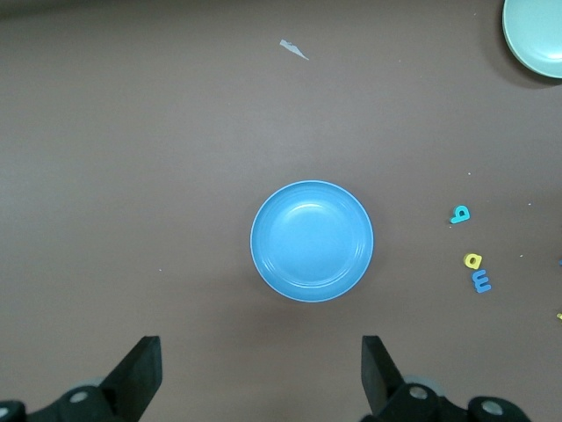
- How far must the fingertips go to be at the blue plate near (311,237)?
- 405 mm
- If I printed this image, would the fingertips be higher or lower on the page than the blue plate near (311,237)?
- lower
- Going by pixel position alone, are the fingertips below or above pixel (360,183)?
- below
